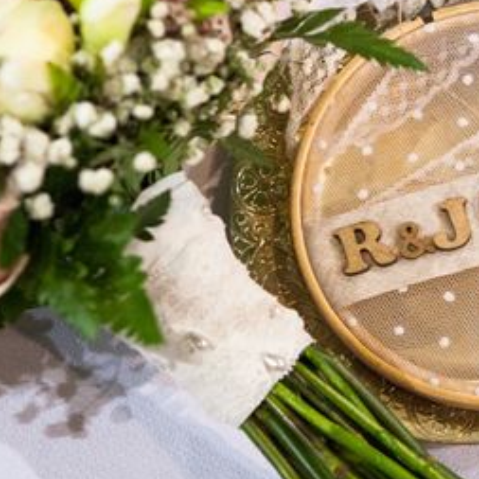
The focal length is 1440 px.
* **true length of the lace wrap on stems:** 81 mm
